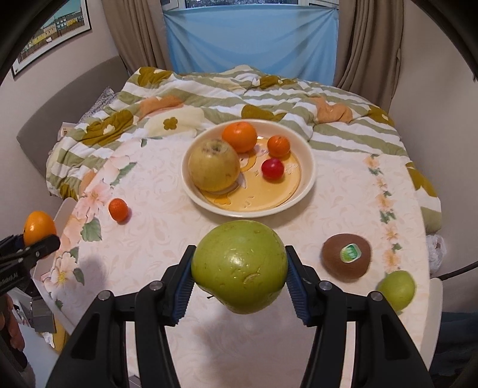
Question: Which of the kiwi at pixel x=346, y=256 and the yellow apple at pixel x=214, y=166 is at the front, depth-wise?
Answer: kiwi

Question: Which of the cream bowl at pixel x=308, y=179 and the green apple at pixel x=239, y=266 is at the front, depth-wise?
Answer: green apple

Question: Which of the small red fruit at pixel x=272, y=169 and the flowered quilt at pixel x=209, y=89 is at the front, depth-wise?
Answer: small red fruit

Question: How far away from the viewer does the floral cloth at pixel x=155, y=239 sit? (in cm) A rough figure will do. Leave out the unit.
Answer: 23

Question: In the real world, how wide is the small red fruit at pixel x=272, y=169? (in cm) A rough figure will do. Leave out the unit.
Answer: 3

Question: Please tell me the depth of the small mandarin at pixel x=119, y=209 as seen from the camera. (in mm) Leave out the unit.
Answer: 234

